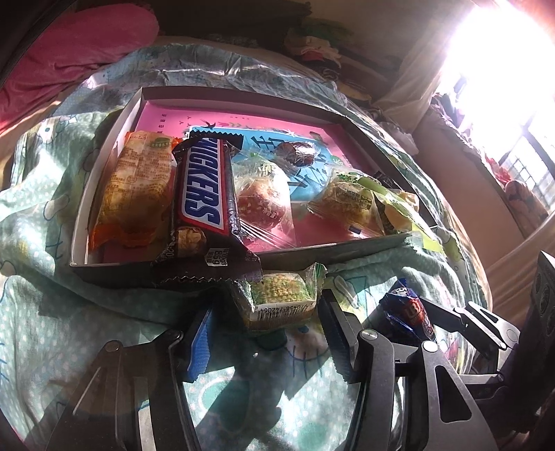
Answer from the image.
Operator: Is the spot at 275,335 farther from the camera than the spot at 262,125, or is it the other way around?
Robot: The spot at 262,125
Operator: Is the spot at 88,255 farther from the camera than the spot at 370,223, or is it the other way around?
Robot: The spot at 370,223
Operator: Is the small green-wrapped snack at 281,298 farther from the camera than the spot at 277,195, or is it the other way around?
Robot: The spot at 277,195
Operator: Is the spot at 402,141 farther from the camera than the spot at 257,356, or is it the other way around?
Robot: The spot at 402,141
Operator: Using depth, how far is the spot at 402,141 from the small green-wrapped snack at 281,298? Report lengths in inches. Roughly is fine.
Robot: ~58 inches
